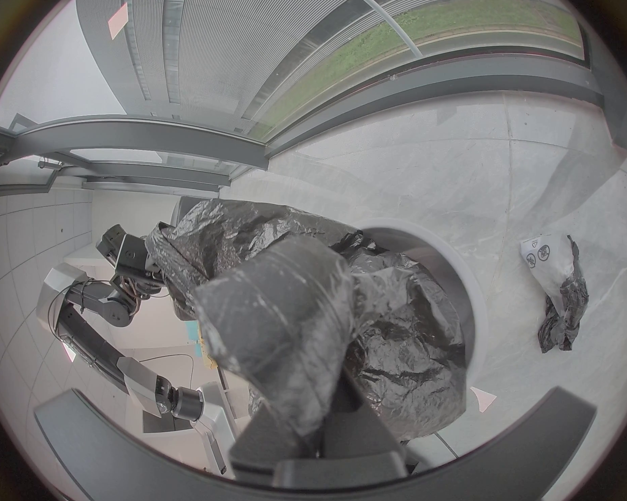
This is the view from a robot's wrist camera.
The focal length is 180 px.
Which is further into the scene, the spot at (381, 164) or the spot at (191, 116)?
The spot at (191, 116).
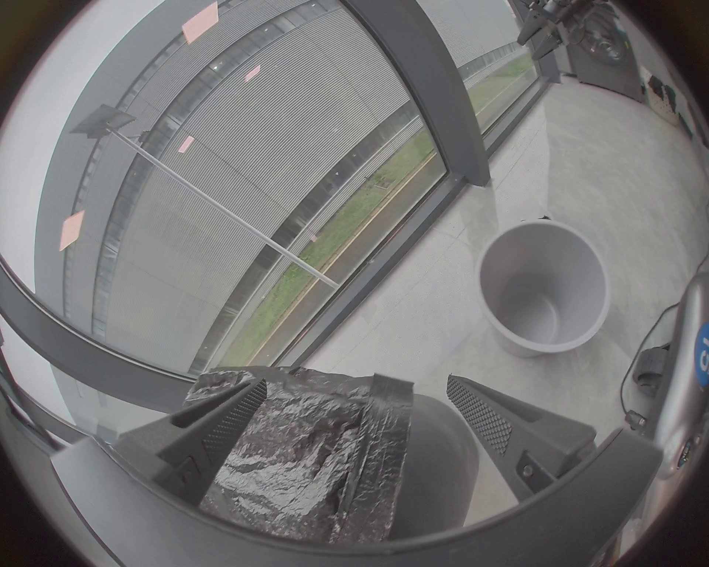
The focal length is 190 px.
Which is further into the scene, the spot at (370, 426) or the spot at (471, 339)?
The spot at (471, 339).
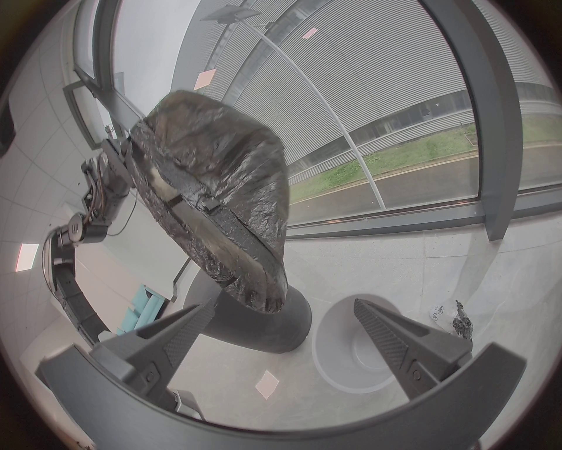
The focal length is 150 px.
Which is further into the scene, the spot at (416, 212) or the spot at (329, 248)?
The spot at (329, 248).
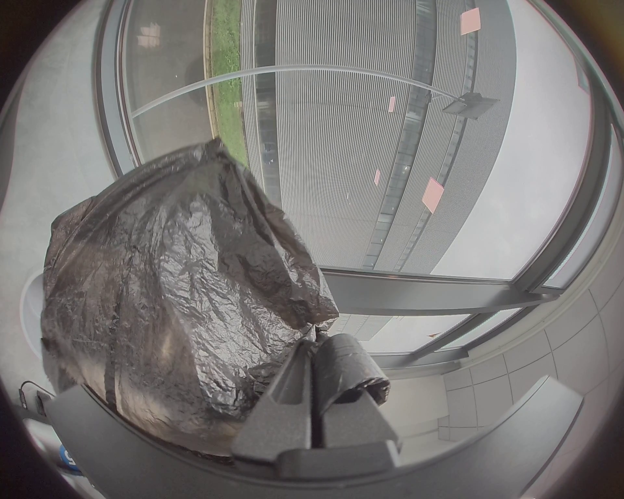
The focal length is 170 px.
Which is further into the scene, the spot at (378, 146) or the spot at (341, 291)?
The spot at (341, 291).
